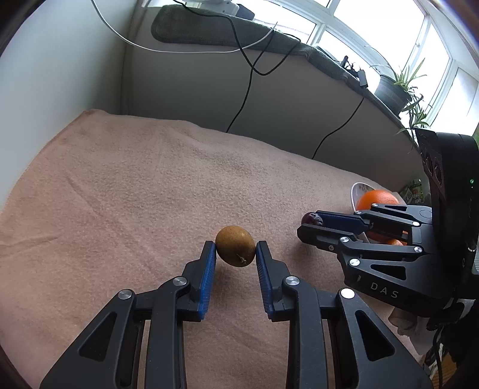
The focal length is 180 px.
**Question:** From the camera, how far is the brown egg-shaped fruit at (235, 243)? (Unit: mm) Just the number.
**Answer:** 115

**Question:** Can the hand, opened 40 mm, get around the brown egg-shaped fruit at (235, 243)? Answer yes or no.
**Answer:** yes

